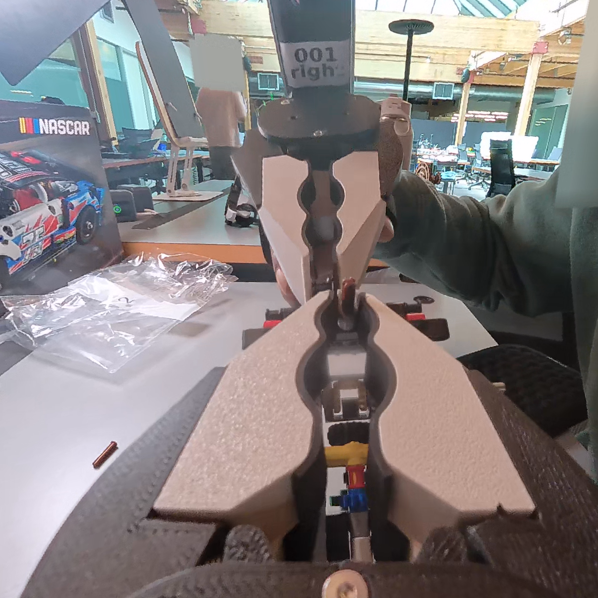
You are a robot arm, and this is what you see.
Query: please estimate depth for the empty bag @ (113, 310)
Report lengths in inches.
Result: 20.8 inches
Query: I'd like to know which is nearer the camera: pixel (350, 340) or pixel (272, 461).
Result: Pixel (272, 461)
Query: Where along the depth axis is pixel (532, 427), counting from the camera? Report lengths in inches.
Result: 2.8 inches
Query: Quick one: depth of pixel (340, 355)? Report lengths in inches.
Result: 6.0 inches
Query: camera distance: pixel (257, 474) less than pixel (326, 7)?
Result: Yes
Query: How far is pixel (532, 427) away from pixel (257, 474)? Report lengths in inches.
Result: 2.2 inches
